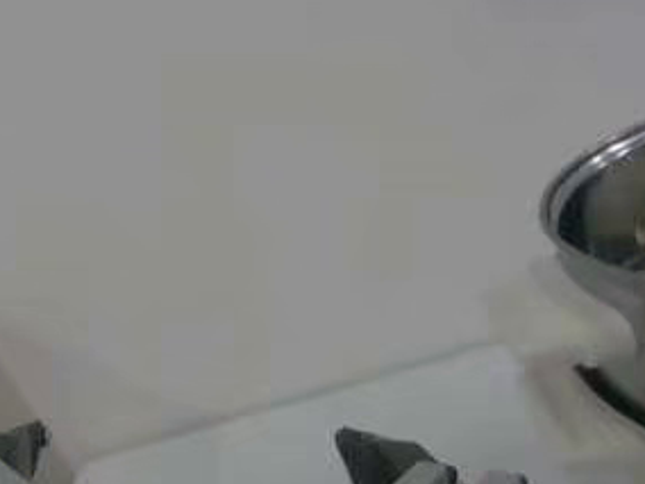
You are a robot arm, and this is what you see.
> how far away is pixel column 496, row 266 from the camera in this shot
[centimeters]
It's 71.9 centimeters away.
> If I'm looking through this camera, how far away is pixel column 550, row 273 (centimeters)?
38.7 centimeters from the camera.
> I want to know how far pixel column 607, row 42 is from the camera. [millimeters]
Roughly 675 millimeters from the viewpoint.
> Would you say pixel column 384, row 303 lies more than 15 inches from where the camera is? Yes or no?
Yes.
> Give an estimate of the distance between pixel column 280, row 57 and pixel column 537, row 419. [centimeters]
37.6 centimeters or so.
